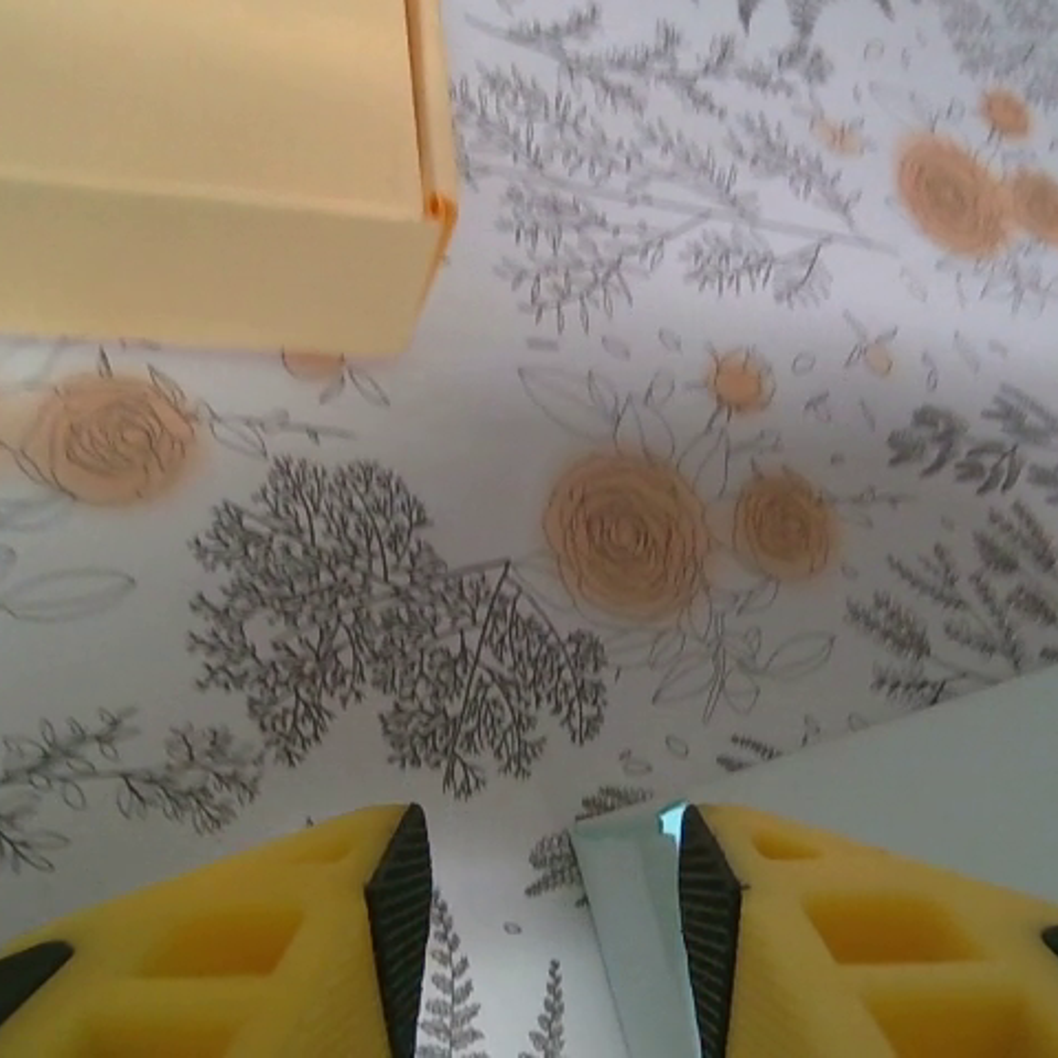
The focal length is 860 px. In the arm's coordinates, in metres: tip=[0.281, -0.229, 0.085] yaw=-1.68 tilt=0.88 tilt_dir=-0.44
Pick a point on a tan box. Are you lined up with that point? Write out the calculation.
Tan box: at (170, 170)
Where the gripper would land if lowered straight down: (410, 852)
Offset right in the image ≈ -0.052 m
Offset up in the image ≈ 0.100 m
Image right, in the arm's axes = (cos(yaw), sin(yaw)) = (cos(-1.68), sin(-1.68)) = (-0.109, -0.994)
Image up, in the arm's axes = (-sin(yaw), cos(yaw)) = (0.994, -0.109)
Move = offset right × image right + offset up × image up = -0.052 × (-0.109, -0.994) + 0.100 × (0.994, -0.109) = (0.105, 0.041) m
New position = tip + move = (0.281, -0.229) + (0.105, 0.041) = (0.386, -0.188) m
Length of the move = √(0.105² + 0.041²) = 0.113 m
Lined up (within 0.02 m)? 0.113 ≥ 0.02, so no
